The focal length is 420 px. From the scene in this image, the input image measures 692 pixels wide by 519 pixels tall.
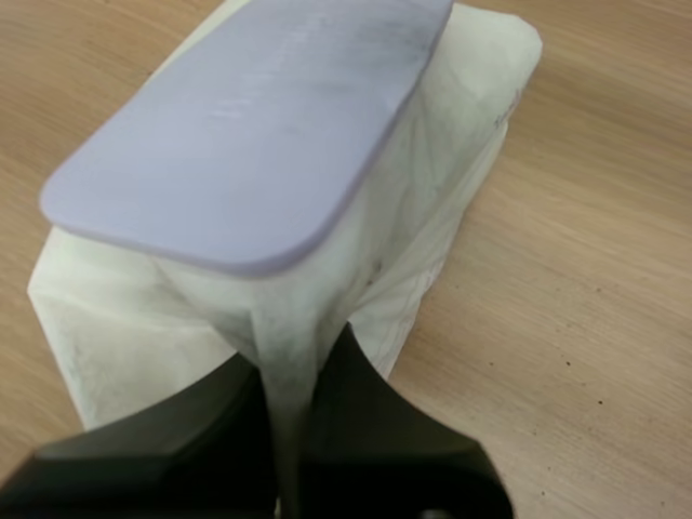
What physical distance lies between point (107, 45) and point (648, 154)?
0.289 m

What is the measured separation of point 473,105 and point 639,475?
0.458 feet

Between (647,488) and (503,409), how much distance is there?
53 mm

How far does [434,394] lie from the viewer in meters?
0.155

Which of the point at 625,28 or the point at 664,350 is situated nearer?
the point at 664,350

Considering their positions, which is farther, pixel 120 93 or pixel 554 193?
pixel 120 93

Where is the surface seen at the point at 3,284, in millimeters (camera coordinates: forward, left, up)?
(170, 143, -11)

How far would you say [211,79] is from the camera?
106mm

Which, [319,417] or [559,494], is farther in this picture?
[559,494]

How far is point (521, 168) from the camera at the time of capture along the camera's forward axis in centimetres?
19.8

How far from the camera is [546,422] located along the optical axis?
0.498 ft

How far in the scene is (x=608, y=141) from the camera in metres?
0.206

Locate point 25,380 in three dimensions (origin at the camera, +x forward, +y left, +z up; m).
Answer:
(0.154, 0.122, -0.045)

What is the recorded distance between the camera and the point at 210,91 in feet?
0.337

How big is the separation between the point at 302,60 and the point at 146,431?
8.8 cm

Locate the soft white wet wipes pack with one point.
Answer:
[454,162]

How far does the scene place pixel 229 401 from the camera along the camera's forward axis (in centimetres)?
7.5

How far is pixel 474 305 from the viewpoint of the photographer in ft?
0.557
